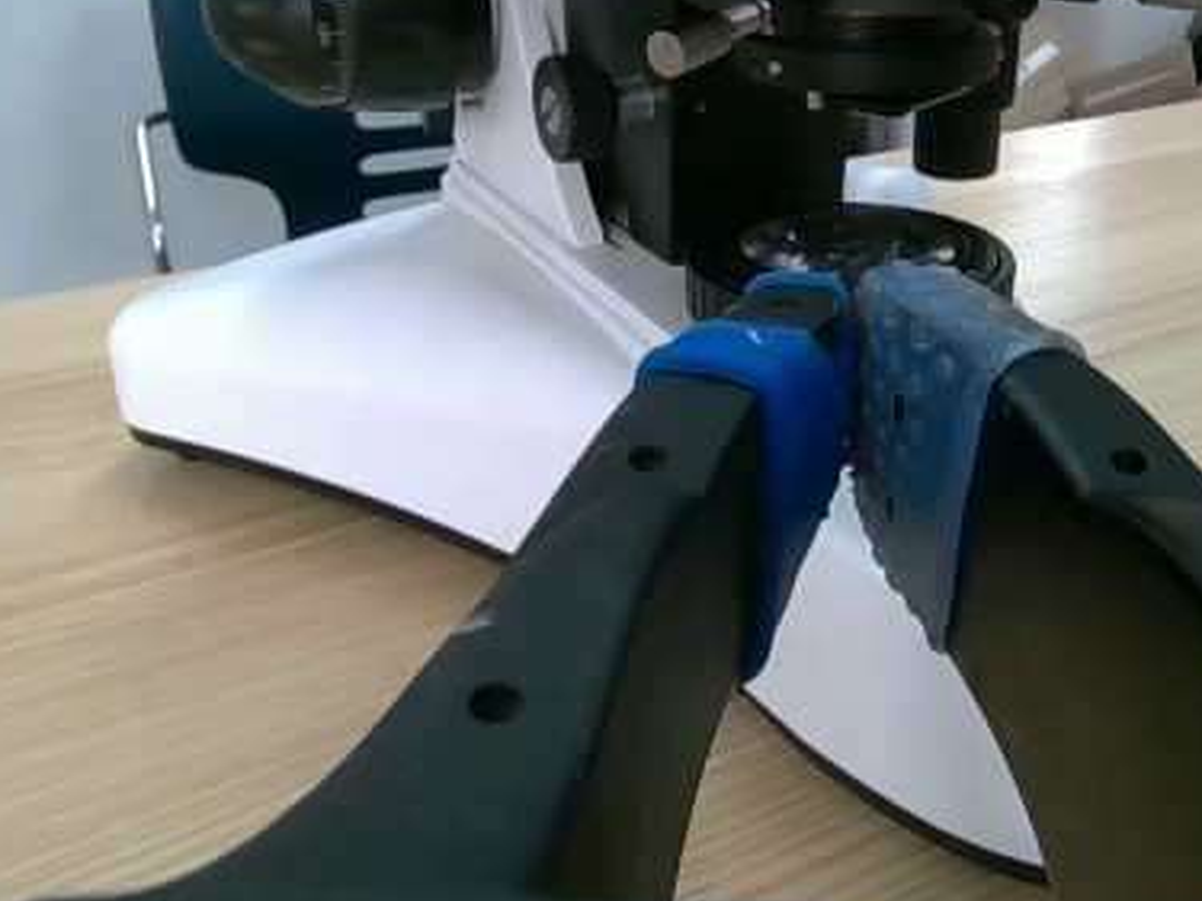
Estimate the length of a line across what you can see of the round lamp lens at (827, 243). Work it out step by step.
Real size: about 4.3 cm
Edge pixels: (742, 243), (959, 243)
Size in the image = 959 - 742 = 217 px
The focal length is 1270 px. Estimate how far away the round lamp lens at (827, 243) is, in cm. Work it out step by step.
Distance = focal length * real size / size in the image = 1270 * 4.3 / 217 = 25.2 cm
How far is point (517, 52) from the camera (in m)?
0.291
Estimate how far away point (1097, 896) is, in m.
0.092
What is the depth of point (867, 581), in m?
0.201
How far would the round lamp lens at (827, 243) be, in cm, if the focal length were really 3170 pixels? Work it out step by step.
Distance = focal length * real size / size in the image = 3170 * 4.3 / 217 = 62.8 cm
